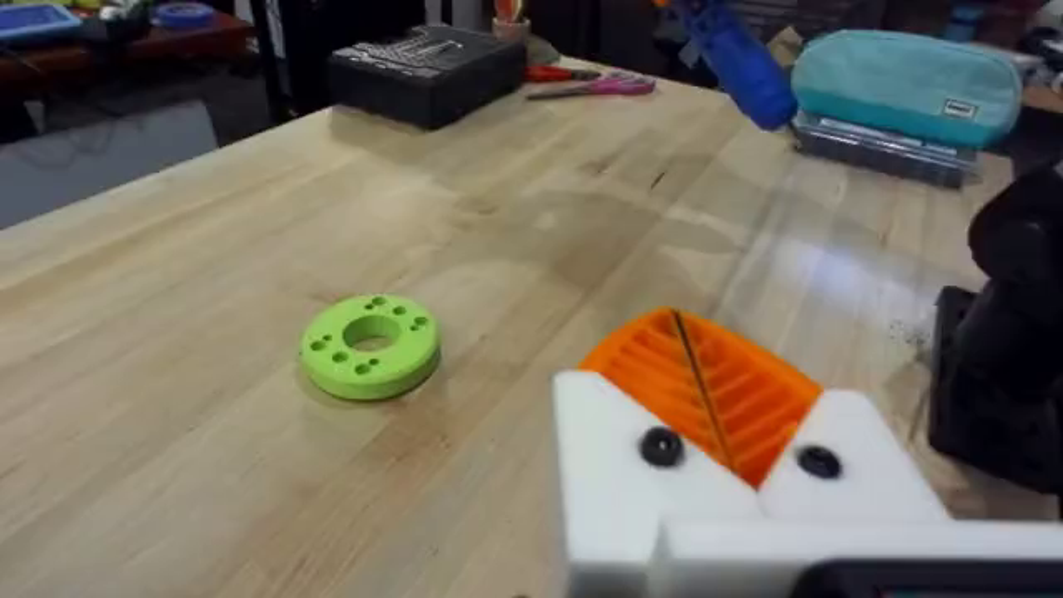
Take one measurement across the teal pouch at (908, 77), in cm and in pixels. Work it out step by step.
Actual size ≈ 11.1 cm
Opposite edges: (899, 132), (916, 35)
Apparent size = √((916 - 899)² + (132 - 35)²) = 98 px
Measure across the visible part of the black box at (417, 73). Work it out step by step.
Actual size ≈ 23.6 cm
Opposite edges: (331, 56), (511, 92)
Apparent size = √((511 - 331)² + (92 - 56)²) = 184 px
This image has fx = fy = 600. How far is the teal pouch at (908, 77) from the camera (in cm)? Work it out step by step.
Distance = focal length · actual size / apparent size = 600 · 11.1 / 98 = 68.0 cm
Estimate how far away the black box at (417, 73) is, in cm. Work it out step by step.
Distance = focal length · actual size / apparent size = 600 · 23.6 / 184 = 77.0 cm
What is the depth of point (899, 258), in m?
0.56
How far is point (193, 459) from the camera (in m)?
0.34
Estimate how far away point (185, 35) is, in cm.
132.4
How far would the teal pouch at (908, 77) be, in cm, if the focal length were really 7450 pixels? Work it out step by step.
Distance = focal length · actual size / apparent size = 7450 · 11.1 / 98 = 843.8 cm
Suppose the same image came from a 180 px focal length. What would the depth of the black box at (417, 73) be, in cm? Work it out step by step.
Distance = focal length · actual size / apparent size = 180 · 23.6 / 184 = 23.1 cm
